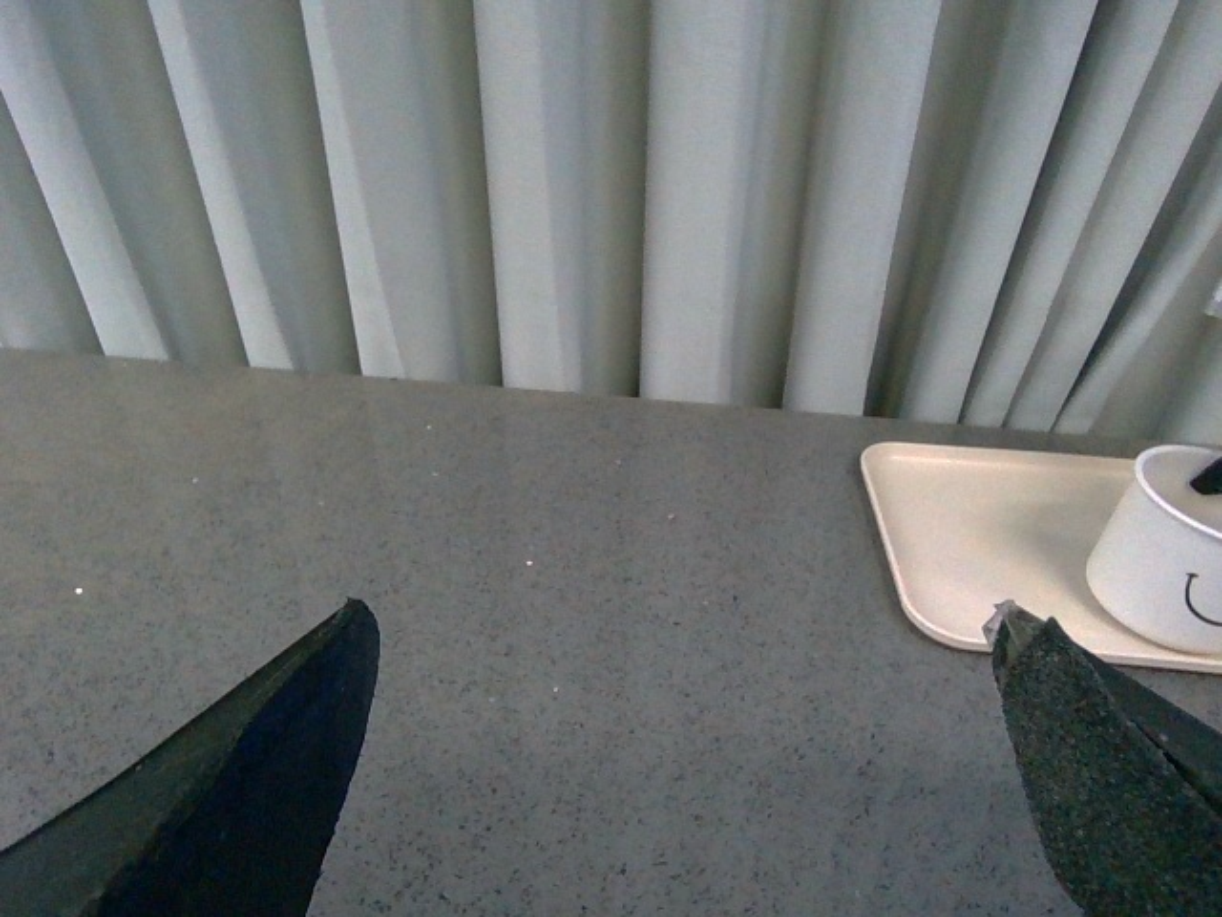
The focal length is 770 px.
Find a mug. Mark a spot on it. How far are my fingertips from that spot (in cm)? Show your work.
Where the fingertips would meet: pixel (676, 630), depth: about 10.2 cm
Mug: pixel (1167, 554), depth: about 40.4 cm
Forward = object depth - fingertip depth = 40.4 - 10.2 = 30.2 cm
Right of the fingertips: about 29.0 cm
Down from the fingertips: about 2.4 cm
Straight-line distance = sqrt(forward^2 + right^2 + down^2) = sqrt(30.2^2 + 29.0^2 + 2.4^2) = 41.9 cm
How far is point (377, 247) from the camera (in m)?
0.631
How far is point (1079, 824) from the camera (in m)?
0.083
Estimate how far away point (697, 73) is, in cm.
54.1
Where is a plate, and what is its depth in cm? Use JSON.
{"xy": [974, 526], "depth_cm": 53.3}
